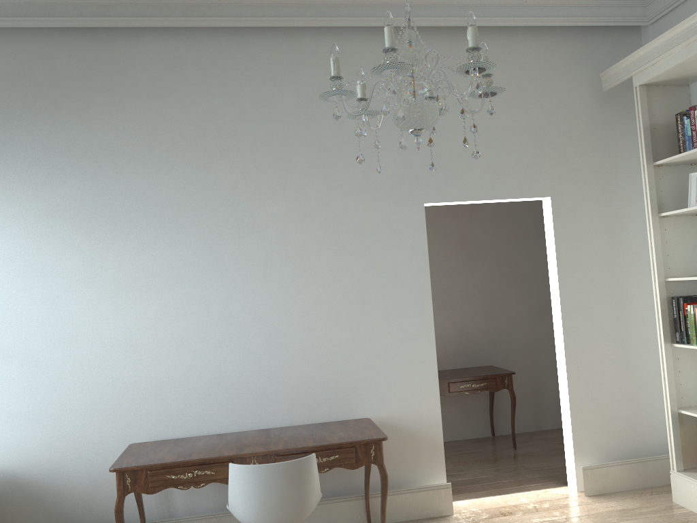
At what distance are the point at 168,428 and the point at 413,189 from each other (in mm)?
2162

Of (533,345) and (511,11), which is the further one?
(533,345)

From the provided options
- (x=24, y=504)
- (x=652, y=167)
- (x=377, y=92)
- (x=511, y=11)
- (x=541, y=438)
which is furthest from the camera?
(x=541, y=438)

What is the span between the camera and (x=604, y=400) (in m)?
4.13

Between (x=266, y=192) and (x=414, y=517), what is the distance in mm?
2248

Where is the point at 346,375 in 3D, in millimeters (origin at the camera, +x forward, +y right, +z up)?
(3864, -15, -730)

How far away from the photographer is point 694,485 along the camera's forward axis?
357 cm

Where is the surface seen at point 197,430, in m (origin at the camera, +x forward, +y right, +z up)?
(3.70, -0.92, -1.03)

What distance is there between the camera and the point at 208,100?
3827 mm

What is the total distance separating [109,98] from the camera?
373 centimetres

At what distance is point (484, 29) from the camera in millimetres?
4154

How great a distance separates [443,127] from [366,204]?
2.48 feet

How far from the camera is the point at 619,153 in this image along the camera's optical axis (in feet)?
14.0

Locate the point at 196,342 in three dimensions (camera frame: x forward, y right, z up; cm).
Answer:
(373, -94, -50)

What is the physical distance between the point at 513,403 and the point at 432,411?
5.00 feet

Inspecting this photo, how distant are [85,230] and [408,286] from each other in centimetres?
204

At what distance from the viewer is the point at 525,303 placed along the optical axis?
580 cm

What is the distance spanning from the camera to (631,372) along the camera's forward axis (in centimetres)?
417

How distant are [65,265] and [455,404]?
3607 millimetres

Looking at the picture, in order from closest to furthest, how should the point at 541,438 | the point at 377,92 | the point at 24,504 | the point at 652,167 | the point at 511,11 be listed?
the point at 377,92, the point at 24,504, the point at 652,167, the point at 511,11, the point at 541,438

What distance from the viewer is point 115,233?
12.1ft

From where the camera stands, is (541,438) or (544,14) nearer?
(544,14)
